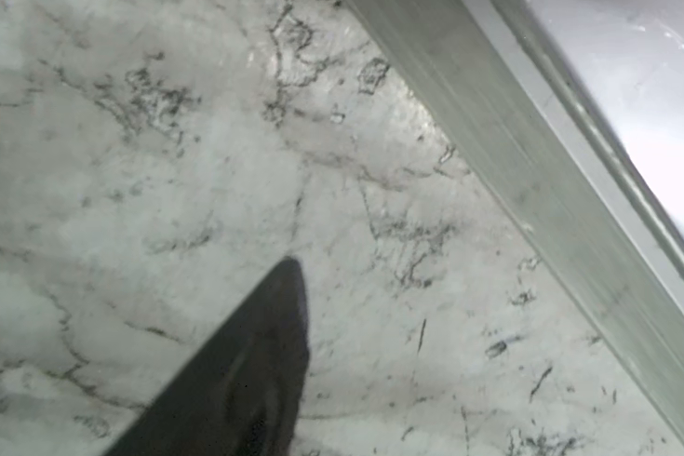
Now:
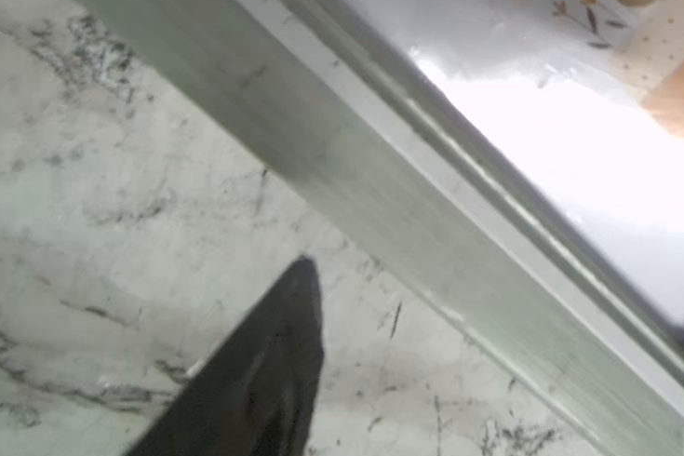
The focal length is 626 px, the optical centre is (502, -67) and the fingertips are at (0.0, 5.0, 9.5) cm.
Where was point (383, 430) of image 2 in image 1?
[416, 439]
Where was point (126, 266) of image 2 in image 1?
[180, 290]
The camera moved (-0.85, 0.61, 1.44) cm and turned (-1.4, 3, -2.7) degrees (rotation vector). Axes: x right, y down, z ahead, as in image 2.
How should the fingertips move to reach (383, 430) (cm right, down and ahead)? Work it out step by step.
Match in image 1: (416, 439)
Lens distortion: small
With the camera's turn undone = (416, 439) rotated by (1.4, -3, 2.7) degrees = (361, 414)
Shift in x = 361 − 383 = -22 px
Pixels from centre = 361 − 502 = -141 px
Depth = (focal length × move right − pixels from centre × move ahead) ÷ shift = (626 × (-0.85) − (-141) × 1.44) ÷ (-22) = (-532.1 − (-203.04)) ÷ (-22) = -329.06 ÷ (-22) = 15.0 cm
Right of the camera ≈ -2.9 cm
Down from the camera ≈ 11.2 cm
Offset = (right, down, depth) − fingertips = (-2.9, 11.2, 15.0) − (0.0, 5.0, 9.5) = (-2.9, 6.2, 5.5) cm
Between the fingers? no
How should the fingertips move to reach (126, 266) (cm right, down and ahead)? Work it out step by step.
Match in image 1: (180, 290)
Lens distortion: small
With the camera's turn undone = (180, 290) rotated by (1.4, -3, 2.7) degrees = (125, 264)
Shift in y = 264 − 266 = -2 px, too small to triangulate
Depth ≈ 13.9 cm
Right of the camera ≈ -8.4 cm
Down from the camera ≈ 6.9 cm
Offset = (right, down, depth) − fingertips = (-8.4, 6.9, 13.9) − (0.0, 5.0, 9.5) = (-8.4, 1.9, 4.4) cm
Between the fingers? no
